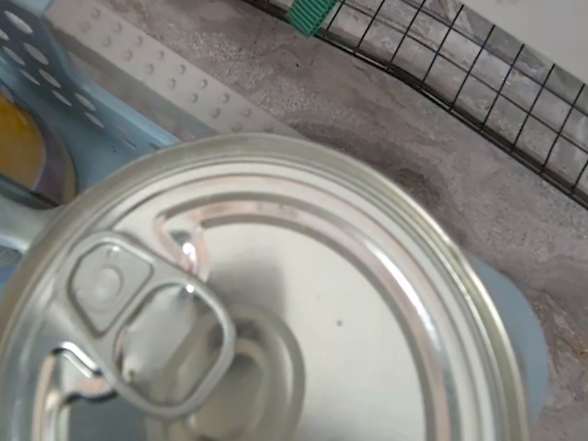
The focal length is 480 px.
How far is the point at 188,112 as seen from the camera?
11.8cm

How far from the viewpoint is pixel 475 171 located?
21.3 centimetres

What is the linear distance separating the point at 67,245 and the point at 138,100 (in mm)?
66

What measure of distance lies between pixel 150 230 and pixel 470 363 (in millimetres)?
49

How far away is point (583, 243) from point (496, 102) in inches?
2.58

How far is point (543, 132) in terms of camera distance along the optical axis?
217 mm

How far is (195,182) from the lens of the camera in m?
0.073

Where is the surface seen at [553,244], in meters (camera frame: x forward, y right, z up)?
(0.215, 0.107, -0.008)

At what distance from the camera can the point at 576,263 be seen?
215 millimetres

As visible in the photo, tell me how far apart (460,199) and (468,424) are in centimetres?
15.1

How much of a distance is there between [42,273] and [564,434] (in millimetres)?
209

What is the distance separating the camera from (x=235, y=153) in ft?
0.242

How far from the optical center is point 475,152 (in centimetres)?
21.5

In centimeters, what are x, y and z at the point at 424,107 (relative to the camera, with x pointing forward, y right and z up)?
(21.4, 5.6, 4.7)

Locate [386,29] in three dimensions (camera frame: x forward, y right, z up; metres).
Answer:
(0.213, 0.040, 0.081)

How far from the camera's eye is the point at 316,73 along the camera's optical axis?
209 mm

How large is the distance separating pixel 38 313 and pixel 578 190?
0.711 feet

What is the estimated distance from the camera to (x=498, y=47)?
218 mm
